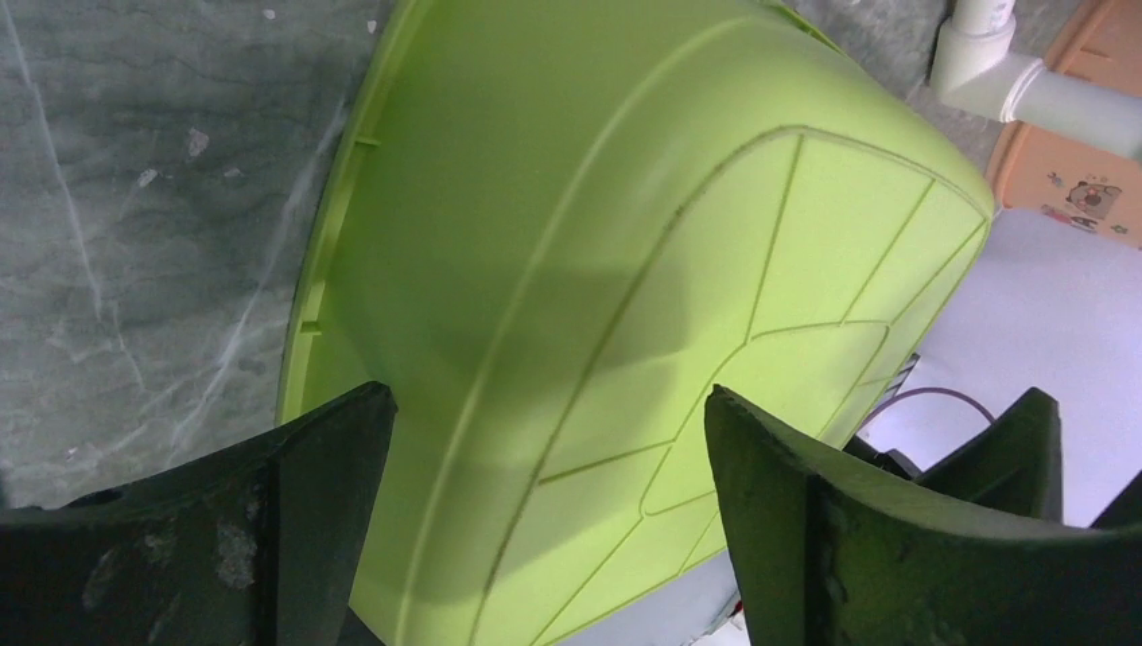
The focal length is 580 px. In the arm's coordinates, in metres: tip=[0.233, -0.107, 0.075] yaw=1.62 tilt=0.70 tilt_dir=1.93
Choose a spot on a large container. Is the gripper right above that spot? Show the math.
Large container: pixel (648, 214)
Spot straight below the gripper: (545, 394)
Error right in the picture ≈ 0.016 m
Error up in the picture ≈ 0.052 m
Picture right, in the arm's axes = (cos(yaw), sin(yaw)) = (cos(1.62), sin(1.62)) = (-0.049, 0.999)
Picture up, in the arm's axes = (-sin(yaw), cos(yaw)) = (-0.999, -0.049)
Move = error right · picture right + error up · picture up = 0.016 · (-0.049, 0.999) + 0.052 · (-0.999, -0.049) = (-0.053, 0.013) m
Goal = tip + move = (0.233, -0.107) + (-0.053, 0.013) = (0.180, -0.094) m
Distance to move = √((-0.053)² + 0.013²) = 0.055 m
Lined up (within 0.02 m)? 0.055 ≥ 0.02, so no
